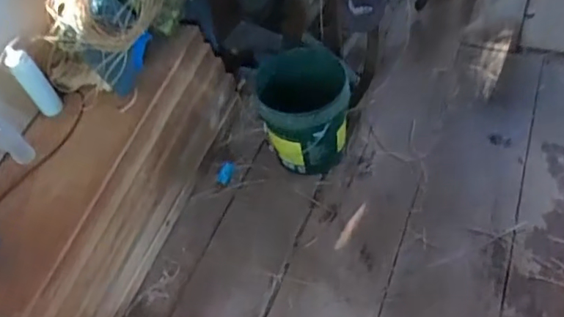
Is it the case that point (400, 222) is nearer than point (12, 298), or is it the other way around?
point (12, 298)

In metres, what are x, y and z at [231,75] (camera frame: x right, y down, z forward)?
(-0.174, -0.289, 1.857)

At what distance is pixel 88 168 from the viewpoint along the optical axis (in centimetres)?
159.9

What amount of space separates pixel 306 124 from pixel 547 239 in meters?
0.736

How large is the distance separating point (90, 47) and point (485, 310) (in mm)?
1327

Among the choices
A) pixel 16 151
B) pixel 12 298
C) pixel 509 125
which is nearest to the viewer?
pixel 12 298

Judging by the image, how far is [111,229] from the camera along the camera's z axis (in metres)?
1.512

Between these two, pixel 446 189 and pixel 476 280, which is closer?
pixel 476 280

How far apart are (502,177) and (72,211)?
1306 mm

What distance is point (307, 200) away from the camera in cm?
170.8

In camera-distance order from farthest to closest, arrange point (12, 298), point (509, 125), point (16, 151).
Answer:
point (509, 125), point (16, 151), point (12, 298)

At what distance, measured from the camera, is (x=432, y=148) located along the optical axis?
1.627 m

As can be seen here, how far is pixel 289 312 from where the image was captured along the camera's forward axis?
1407 millimetres

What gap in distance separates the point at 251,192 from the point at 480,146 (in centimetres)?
74.9

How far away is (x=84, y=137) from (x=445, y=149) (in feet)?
3.625

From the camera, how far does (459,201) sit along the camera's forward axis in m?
1.533

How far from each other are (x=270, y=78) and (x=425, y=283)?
2.441 ft

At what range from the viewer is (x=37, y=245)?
5.141 ft

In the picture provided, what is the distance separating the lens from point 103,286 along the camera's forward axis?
144.5 centimetres

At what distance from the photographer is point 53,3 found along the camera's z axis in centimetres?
156.2

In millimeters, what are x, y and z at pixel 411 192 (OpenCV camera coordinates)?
(393, 106, 1565)

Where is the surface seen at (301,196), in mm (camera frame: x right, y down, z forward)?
(66, 128, 1717)
